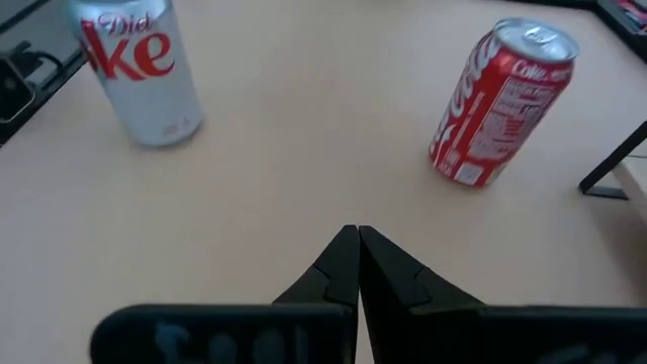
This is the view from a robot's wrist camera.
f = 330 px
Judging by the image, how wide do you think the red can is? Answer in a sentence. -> It's about 64 mm across.
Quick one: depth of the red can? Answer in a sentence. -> I'd say 215 mm.
